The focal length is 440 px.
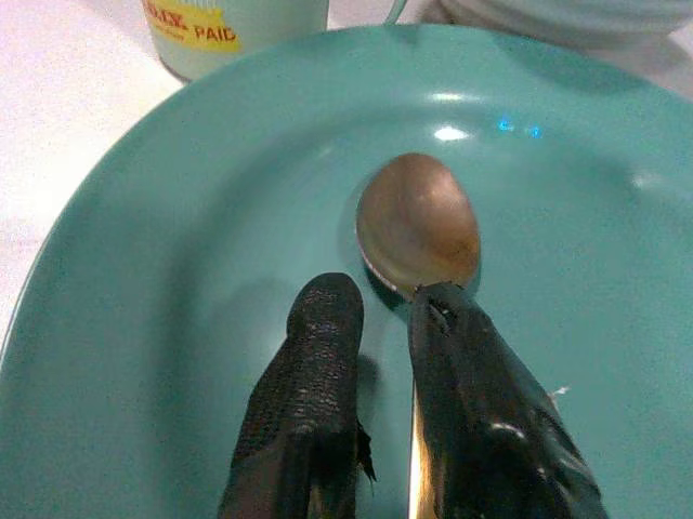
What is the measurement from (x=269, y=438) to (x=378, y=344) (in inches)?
2.10

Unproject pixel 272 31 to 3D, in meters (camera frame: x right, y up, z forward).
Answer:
(-0.023, 0.069, 0.133)

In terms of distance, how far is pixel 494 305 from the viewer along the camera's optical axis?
0.400 feet

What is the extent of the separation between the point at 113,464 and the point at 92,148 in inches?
4.22

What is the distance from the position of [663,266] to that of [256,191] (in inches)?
4.74

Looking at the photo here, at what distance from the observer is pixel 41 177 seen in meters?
0.137

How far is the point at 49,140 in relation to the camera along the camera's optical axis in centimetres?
14.6

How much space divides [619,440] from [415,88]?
11.4cm

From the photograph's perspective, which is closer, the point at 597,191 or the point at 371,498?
the point at 371,498

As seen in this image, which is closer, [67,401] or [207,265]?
[67,401]

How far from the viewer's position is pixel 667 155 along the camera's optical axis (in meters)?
0.139

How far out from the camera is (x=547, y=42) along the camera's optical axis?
15.3 centimetres

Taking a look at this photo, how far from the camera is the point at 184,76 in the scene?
0.161m

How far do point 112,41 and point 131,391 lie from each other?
0.150 metres

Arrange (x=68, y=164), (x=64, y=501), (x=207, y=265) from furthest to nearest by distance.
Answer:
(x=68, y=164)
(x=207, y=265)
(x=64, y=501)

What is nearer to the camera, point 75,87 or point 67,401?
point 67,401

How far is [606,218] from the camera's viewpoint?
0.139 metres

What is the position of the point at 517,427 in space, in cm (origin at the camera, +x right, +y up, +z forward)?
(2.3, -2.3, 5.9)

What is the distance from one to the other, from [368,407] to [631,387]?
0.070 m

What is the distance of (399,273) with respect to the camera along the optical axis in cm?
11.4

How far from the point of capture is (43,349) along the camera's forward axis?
0.085m

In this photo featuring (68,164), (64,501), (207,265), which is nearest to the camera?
(64,501)

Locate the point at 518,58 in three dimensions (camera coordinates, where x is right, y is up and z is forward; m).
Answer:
(0.056, 0.066, 0.146)
